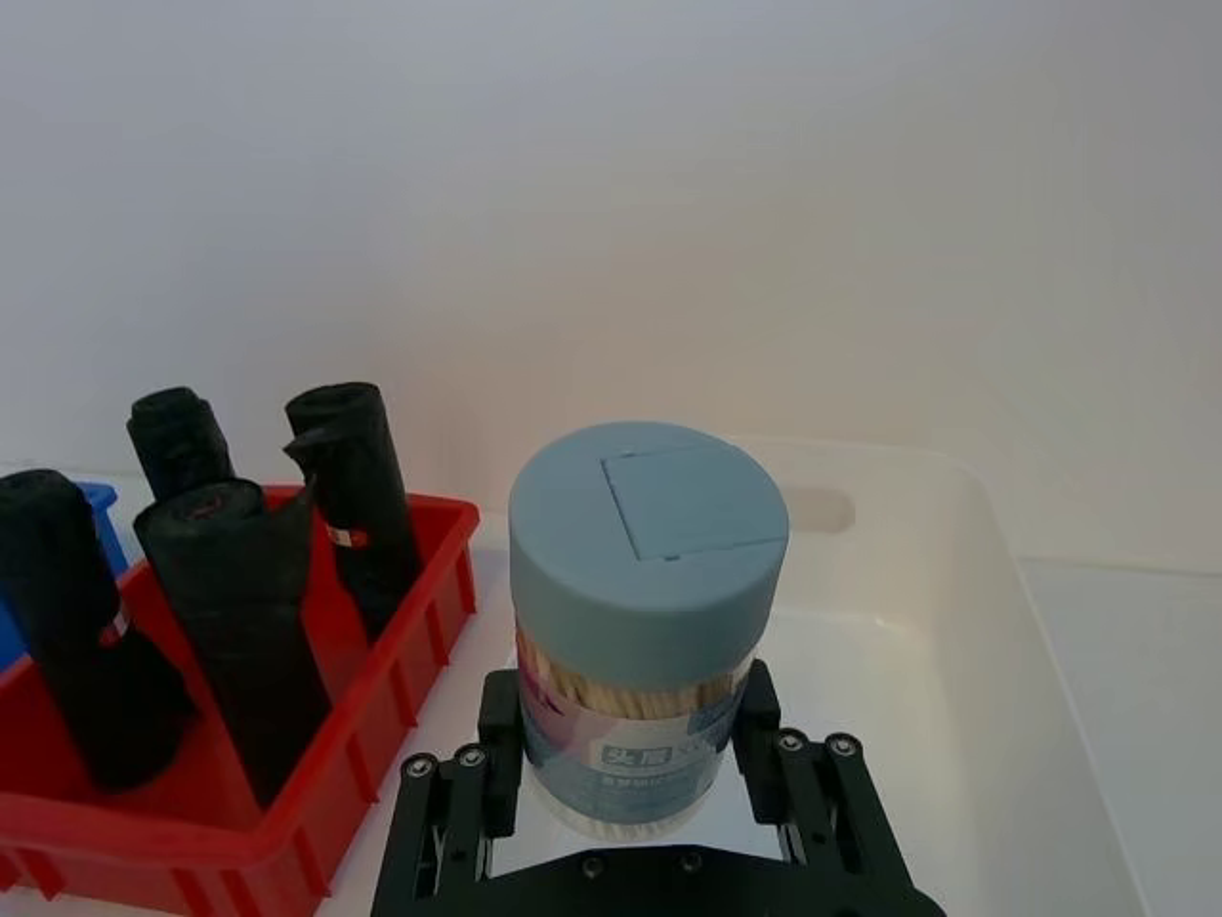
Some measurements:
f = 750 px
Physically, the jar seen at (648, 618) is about 7.7 cm in length.
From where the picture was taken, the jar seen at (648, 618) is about 10.8 cm away.
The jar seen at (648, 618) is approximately 4.1 cm in width.
